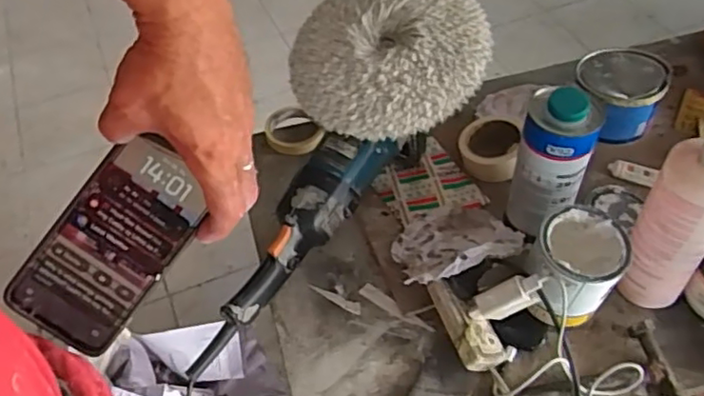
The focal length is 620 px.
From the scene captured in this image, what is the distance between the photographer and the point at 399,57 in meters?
0.784

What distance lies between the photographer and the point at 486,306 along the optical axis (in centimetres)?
72.1

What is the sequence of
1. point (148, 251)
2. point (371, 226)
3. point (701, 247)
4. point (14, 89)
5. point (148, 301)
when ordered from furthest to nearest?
point (14, 89) → point (148, 301) → point (371, 226) → point (701, 247) → point (148, 251)

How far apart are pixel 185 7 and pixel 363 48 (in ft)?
1.548

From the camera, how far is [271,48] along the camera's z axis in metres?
2.360

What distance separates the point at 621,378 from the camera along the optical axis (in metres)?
0.718

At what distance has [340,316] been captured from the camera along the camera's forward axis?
80.7cm

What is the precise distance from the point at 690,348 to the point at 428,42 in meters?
0.508

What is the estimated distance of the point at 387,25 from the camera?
822mm

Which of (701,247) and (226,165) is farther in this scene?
(701,247)

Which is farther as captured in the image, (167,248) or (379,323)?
(379,323)

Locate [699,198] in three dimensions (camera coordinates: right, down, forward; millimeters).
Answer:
(360, 0, 645)

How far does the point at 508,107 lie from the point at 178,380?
92.0cm

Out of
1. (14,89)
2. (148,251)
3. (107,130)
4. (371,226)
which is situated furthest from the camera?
(14,89)

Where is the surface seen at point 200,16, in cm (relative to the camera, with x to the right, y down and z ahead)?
(-8.6, -10.2, 35.2)

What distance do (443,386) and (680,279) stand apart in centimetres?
32.1

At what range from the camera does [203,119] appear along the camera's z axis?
1.253 ft

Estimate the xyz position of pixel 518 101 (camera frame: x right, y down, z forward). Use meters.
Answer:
(0.280, -0.162, 1.048)

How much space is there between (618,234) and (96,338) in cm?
56.4

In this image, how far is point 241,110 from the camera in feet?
1.317

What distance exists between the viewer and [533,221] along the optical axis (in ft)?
2.736

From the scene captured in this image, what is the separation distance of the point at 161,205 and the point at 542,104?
1.560 feet

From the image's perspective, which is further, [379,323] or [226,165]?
[379,323]
